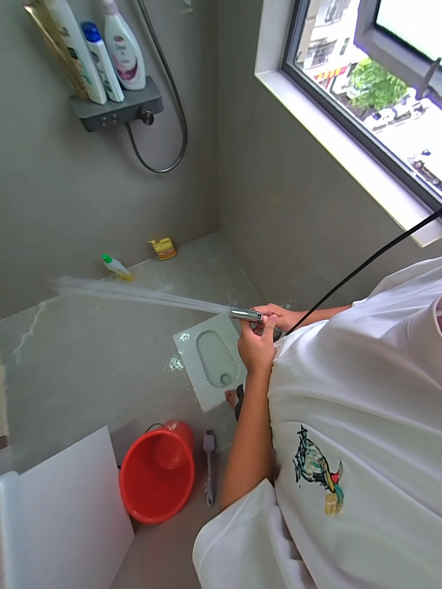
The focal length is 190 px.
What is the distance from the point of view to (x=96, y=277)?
136.1 cm

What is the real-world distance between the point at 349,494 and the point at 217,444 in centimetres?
141.2

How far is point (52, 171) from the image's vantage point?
0.83 m

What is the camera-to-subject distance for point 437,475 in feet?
0.34

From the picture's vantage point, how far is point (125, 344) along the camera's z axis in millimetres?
1359

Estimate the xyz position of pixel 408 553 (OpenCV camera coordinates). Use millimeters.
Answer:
(92, 128, 93)

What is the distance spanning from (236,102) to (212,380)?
70.67 inches

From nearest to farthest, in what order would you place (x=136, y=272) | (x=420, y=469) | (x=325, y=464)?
(x=420, y=469), (x=325, y=464), (x=136, y=272)

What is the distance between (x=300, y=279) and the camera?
1.55 m

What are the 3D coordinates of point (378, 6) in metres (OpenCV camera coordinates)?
(0.466, -0.852, 0.557)

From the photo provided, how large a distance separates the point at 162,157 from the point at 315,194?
97.3 centimetres

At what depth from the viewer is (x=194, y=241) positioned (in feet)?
5.52

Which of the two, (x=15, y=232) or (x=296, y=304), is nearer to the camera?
(x=15, y=232)

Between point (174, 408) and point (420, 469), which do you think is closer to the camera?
point (420, 469)

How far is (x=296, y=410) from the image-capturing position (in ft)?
0.76

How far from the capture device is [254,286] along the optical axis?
1.63 meters

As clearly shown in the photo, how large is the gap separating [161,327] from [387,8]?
1745 mm

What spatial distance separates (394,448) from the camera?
0.403 ft

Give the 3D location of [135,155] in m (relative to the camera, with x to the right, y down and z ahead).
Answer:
(-0.391, -0.637, 0.865)

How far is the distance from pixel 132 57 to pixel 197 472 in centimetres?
185.2

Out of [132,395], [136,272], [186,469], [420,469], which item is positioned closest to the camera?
[420,469]

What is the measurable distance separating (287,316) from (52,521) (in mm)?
1051

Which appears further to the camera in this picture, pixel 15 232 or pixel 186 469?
pixel 186 469
